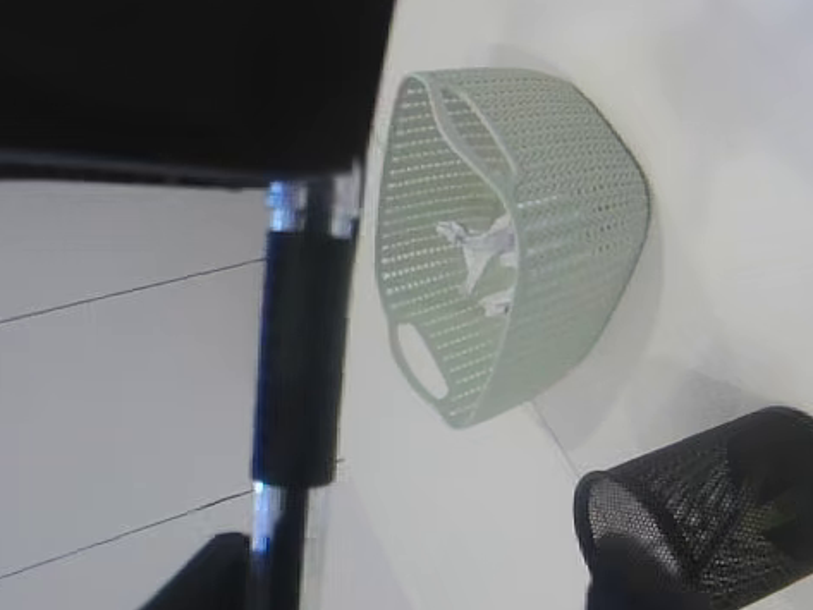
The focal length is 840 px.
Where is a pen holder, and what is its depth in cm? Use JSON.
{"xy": [734, 506], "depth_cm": 36.1}
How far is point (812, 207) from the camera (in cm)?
35.4
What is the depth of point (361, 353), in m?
0.99
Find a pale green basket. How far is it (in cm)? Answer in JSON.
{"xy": [545, 179], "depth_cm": 41.4}
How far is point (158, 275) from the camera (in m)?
1.36
